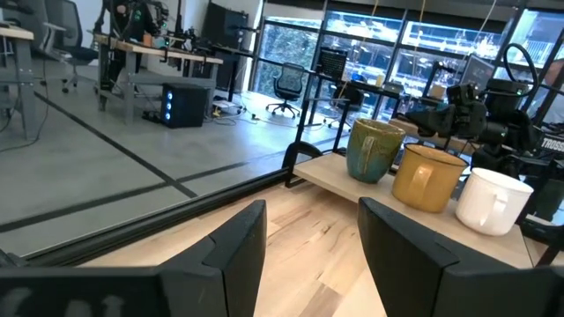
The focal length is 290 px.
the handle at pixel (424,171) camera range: 46 cm
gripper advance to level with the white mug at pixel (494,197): 29 cm
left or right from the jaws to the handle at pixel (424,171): Right
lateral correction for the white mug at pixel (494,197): Right: 31 cm
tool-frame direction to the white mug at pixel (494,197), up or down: Down
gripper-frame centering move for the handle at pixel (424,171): Right: 22 cm, then down: 12 cm
